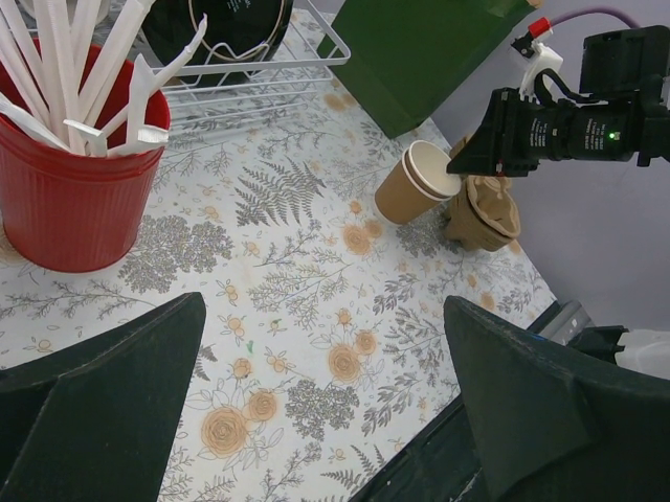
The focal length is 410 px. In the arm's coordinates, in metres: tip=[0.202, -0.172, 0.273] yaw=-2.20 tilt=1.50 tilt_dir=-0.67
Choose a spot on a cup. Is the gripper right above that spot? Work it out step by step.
Cup: pixel (417, 185)
Going straight down, the gripper lands at: (162, 433)
Error right in the image ~ 0.221 m
Error up in the image ~ 0.301 m
Image right, in the arm's axes = (cos(yaw), sin(yaw)) = (cos(-2.20), sin(-2.20)) = (-0.589, -0.808)
Image up, in the arm's axes = (-sin(yaw), cos(yaw)) = (0.808, -0.589)
Move = error right * image right + error up * image up = 0.221 * (-0.589, -0.808) + 0.301 * (0.808, -0.589) = (0.113, -0.356) m
Target = tip + move = (0.202, -0.172) + (0.113, -0.356) = (0.315, -0.528) m
Length of the move = sqrt(0.113**2 + (-0.356)**2) = 0.374 m
Lined up (within 0.02 m)? 0.374 >= 0.02, so no
